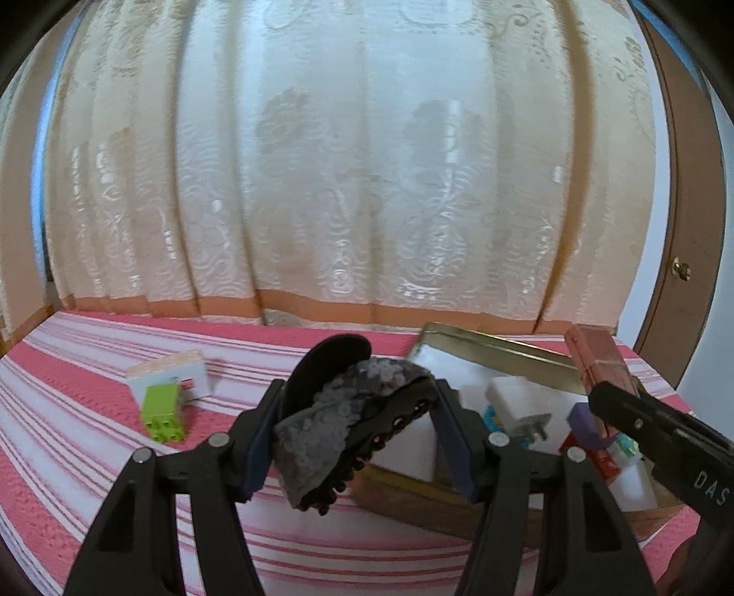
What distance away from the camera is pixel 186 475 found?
0.06 meters

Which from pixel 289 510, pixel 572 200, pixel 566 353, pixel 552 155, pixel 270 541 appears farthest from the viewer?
pixel 566 353

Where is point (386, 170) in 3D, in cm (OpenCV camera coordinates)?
(3.3, -16.8, 29.9)

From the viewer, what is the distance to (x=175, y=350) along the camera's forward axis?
0.29 meters

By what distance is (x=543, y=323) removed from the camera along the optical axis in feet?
1.27

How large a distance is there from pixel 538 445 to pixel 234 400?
0.930 feet

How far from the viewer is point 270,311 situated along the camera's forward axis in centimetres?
39.0

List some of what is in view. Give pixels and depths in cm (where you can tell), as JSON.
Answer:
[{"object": "white charger", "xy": [514, 404], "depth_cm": 17.3}, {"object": "green brick", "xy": [163, 406], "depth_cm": 17.3}, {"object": "small white box", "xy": [170, 374], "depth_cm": 20.0}, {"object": "dark sequinned hair clip", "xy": [340, 427], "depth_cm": 8.7}, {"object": "red-striped cloth", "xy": [92, 413]}]

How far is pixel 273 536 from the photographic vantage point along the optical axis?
127 millimetres

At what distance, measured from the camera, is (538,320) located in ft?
1.28

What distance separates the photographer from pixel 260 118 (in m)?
0.28

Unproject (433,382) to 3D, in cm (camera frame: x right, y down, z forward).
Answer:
(2.9, 2.7, 10.5)

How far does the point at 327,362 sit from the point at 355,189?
24.4 centimetres

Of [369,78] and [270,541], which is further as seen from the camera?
[369,78]

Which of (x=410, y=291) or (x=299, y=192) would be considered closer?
(x=299, y=192)

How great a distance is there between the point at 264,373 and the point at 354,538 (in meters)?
0.19

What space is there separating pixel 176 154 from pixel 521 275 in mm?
483

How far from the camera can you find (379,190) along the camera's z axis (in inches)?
12.30
